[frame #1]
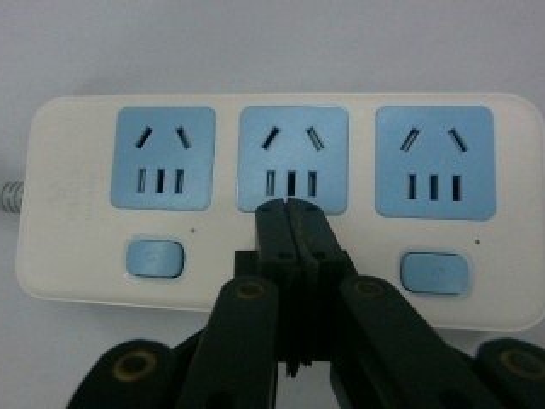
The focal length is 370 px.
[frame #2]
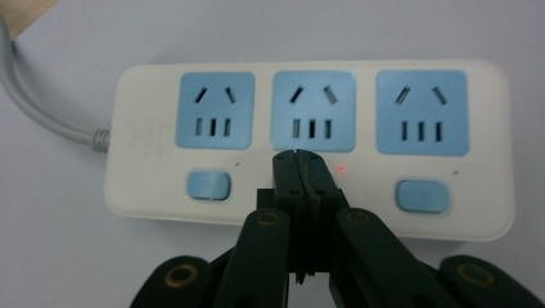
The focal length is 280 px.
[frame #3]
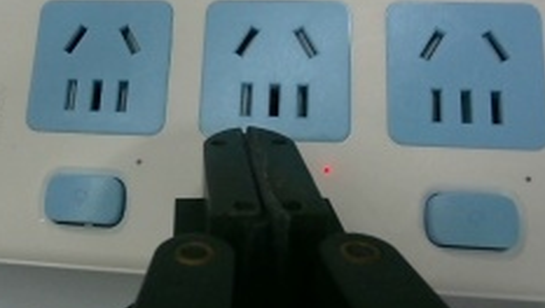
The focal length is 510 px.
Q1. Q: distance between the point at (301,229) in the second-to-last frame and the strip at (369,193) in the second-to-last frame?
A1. Roughly 0.044 m.

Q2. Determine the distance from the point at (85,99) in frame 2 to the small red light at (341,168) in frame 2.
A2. Best guess: 0.156 m.

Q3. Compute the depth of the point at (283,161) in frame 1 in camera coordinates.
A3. The depth is 0.116 m.

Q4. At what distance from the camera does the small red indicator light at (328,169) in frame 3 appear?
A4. About 0.115 m from the camera.

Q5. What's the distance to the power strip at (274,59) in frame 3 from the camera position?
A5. It's roughly 0.119 m from the lens.

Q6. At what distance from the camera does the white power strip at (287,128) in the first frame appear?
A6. It's roughly 0.117 m from the lens.

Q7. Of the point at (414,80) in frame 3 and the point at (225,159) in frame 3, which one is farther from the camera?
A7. The point at (414,80) in frame 3 is the farther one.

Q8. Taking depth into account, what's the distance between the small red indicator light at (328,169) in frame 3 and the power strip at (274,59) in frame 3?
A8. Just about 0.028 m.

